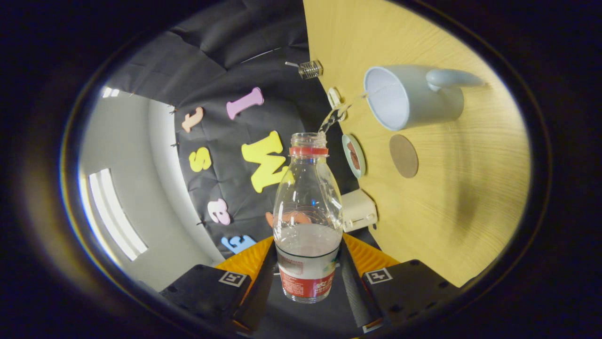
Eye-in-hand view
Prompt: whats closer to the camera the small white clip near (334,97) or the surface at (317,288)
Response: surface at (317,288)

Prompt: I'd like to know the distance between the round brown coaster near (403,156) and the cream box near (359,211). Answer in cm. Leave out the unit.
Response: 35.1

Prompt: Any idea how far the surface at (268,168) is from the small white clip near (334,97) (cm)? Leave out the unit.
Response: 61.7

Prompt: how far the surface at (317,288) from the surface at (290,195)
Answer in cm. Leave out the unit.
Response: 10.7

